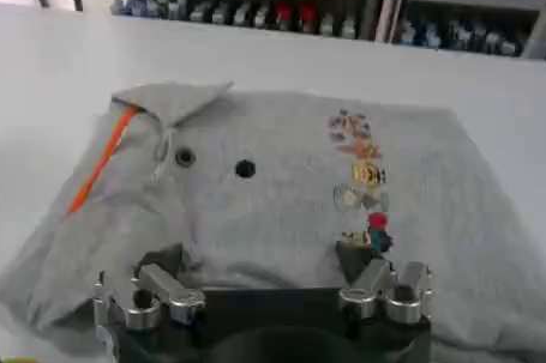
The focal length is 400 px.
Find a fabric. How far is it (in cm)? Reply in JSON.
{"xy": [354, 159], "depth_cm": 30.0}
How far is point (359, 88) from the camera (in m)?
0.42
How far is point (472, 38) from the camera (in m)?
1.22
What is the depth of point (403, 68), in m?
0.47
